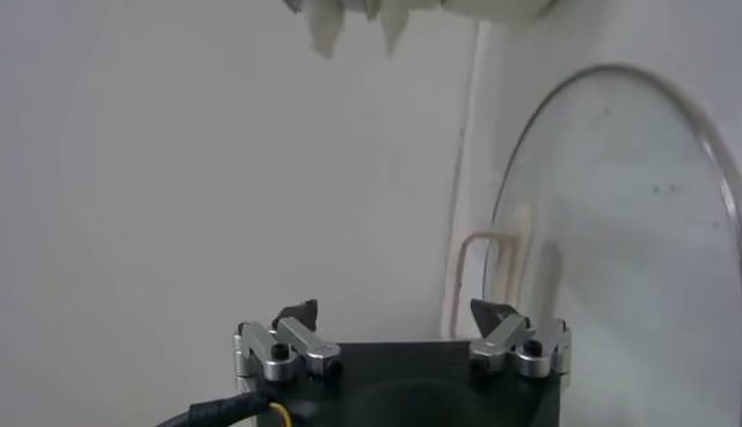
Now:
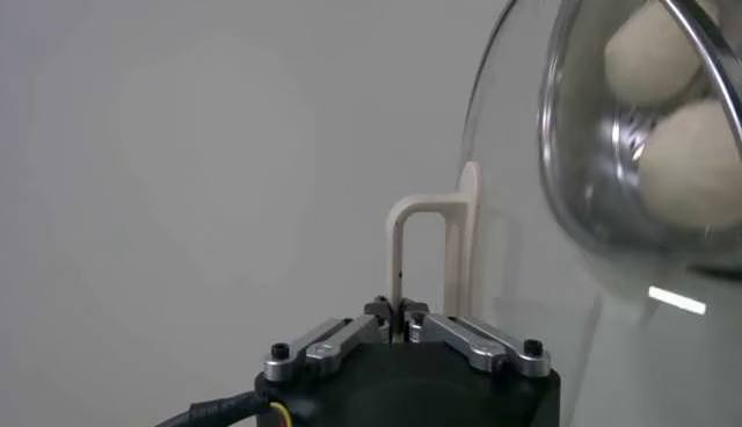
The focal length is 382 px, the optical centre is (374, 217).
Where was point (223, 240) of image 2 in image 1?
[120, 146]
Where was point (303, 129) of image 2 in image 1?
[176, 38]
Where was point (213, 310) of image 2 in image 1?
[119, 212]
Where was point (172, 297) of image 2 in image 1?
[82, 203]
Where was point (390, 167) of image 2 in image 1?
[255, 67]
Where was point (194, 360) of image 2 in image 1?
[107, 261]
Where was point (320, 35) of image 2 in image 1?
out of view
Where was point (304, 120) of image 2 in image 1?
[176, 29]
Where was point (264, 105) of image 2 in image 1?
[141, 18]
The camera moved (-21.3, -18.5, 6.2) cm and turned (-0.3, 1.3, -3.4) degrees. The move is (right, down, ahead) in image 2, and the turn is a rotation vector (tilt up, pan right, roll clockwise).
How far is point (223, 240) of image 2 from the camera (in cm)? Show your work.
Same point in image 1: (120, 146)
Lens distortion: small
With the camera's turn undone = (120, 146) rotated by (0.3, -1.3, 3.4) degrees = (112, 127)
Shift in y = 127 - 240 = -113 px
Pixels from centre = 127 - 217 = -90 px
Depth = (focal length * move down - pixels from centre * move ahead) / shift = (382 * (-18.5) - (-90) * 6.2) / (-113) = (-7067 - (-558)) / (-113) = -6509 / (-113) = 57.6 cm
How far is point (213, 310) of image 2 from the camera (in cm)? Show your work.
Same point in image 1: (119, 212)
Lens distortion: small
With the camera's turn undone = (119, 212) rotated by (0.3, -1.3, 3.4) degrees = (107, 194)
Shift in y = 194 - 310 = -116 px
Pixels from centre = 194 - 217 = -23 px
Depth = (focal length * move down - pixels from centre * move ahead) / shift = (382 * (-18.5) - (-23) * 6.2) / (-116) = (-7067 - (-142.6)) / (-116) = -6924.4 / (-116) = 59.7 cm
